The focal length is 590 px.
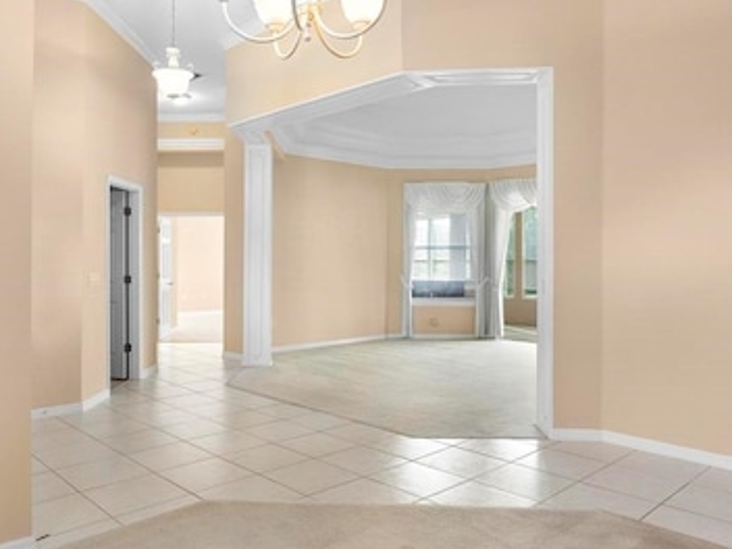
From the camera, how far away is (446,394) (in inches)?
226

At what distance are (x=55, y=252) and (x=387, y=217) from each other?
5.79m

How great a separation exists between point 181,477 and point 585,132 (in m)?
3.49

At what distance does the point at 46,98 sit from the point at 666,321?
4866 millimetres

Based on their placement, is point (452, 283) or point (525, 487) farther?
point (452, 283)

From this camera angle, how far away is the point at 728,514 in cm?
313

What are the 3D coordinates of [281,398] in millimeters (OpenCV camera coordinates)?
(-798, 1145, 5502)

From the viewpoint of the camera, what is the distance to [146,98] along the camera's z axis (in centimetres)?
612

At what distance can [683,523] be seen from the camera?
3020 mm

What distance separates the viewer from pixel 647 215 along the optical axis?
404 centimetres

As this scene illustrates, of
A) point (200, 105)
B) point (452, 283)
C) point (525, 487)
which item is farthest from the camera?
point (452, 283)

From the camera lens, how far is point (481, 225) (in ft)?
32.4

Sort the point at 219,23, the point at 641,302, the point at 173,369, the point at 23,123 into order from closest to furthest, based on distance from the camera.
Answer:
the point at 23,123
the point at 641,302
the point at 219,23
the point at 173,369

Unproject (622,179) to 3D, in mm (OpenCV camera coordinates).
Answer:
(1730, -648, 4139)

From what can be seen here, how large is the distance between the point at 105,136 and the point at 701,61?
15.2 ft

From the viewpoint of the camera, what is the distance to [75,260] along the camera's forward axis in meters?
4.77

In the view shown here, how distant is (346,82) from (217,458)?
303 centimetres

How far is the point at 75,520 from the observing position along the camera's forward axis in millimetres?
2838

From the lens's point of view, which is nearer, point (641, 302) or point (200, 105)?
point (641, 302)

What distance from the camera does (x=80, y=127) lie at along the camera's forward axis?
15.6 feet

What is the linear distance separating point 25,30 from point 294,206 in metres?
5.85

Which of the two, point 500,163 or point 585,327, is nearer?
point 585,327

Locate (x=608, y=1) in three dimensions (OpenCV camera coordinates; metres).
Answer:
(1.66, -1.89, 4.17)
